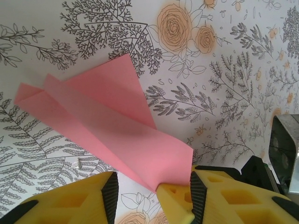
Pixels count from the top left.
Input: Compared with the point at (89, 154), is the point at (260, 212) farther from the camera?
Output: no
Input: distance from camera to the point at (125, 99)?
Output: In camera coordinates, the point at (125, 99) has a depth of 5.7 inches.
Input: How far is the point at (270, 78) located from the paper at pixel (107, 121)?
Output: The paper at pixel (107, 121) lies at a distance from the point at (270, 78) of about 10.4 inches.
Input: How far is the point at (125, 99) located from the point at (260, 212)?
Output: Measured point to point, the point at (125, 99) and the point at (260, 212) are 4.4 inches apart.
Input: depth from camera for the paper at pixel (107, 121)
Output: The estimated depth of the paper at pixel (107, 121) from the camera is 5.5 inches.
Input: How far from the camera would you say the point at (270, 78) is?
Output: The estimated depth of the point at (270, 78) from the camera is 10.9 inches.
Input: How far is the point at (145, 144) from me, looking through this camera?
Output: The estimated depth of the point at (145, 144) from the camera is 5.6 inches.
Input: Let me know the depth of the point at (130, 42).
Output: By my estimate, the point at (130, 42) is 5.6 inches from the camera.
